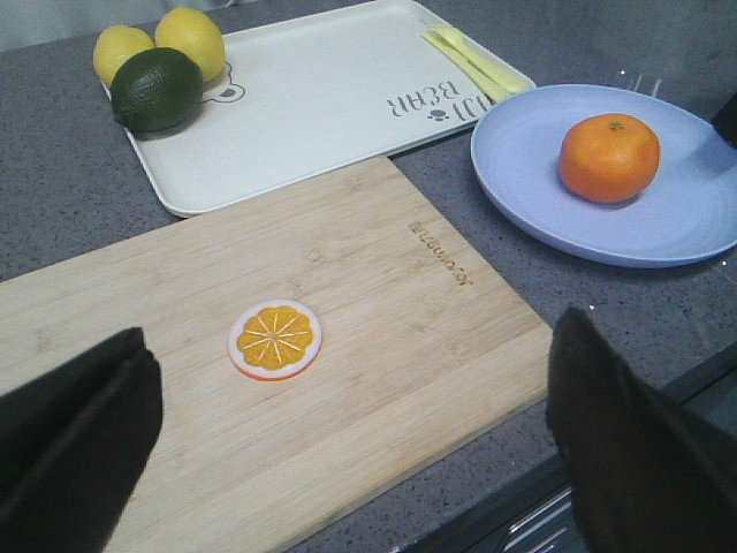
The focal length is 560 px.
> Which one is less deep in the scene, the point at (347,148) or the point at (527,365)?
The point at (527,365).
> How far into the scene is the point at (21,416), counting from the camera?
About 69 millimeters.
> checking depth order, the point at (504,472) or the point at (70,46) nearer the camera?
The point at (504,472) is nearer the lens.
> Give me the range from the camera to the point at (101,434).
It's roughly 81 millimeters from the lens.
> Is distance camera to the point at (636,387) smaller than 46 millimeters? Yes or no?
no
